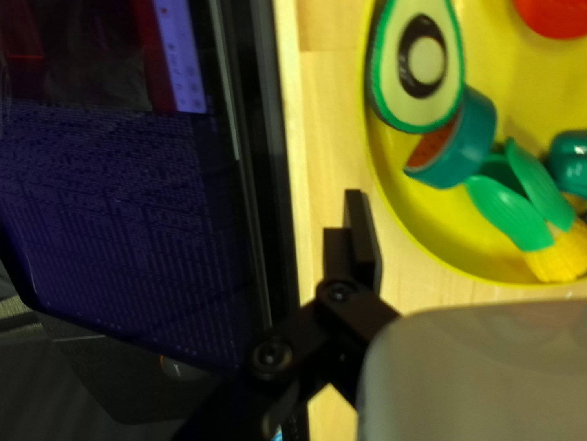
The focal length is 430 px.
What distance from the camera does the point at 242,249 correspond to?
0.22 meters

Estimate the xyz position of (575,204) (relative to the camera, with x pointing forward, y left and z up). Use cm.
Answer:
(24.8, -16.6, 0.9)

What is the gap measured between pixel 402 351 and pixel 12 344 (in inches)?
59.24

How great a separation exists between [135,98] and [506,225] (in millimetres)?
193

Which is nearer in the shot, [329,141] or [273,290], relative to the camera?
[329,141]

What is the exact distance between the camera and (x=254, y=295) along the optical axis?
231 mm

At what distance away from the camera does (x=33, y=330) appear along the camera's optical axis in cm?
132.1

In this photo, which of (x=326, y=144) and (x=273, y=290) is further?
(x=273, y=290)

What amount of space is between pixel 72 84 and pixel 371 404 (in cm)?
20.7

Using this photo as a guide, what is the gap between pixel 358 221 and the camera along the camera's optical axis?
0.403 ft

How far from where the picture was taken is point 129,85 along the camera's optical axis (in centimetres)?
19.6

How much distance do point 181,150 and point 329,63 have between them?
79 mm

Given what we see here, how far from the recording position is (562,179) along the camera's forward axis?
0.23m

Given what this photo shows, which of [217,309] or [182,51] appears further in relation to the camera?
[217,309]

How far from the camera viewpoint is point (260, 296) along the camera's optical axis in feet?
0.76

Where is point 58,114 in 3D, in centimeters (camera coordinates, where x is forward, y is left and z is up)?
(22.4, 12.0, 5.4)

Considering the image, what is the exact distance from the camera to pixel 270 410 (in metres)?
0.09
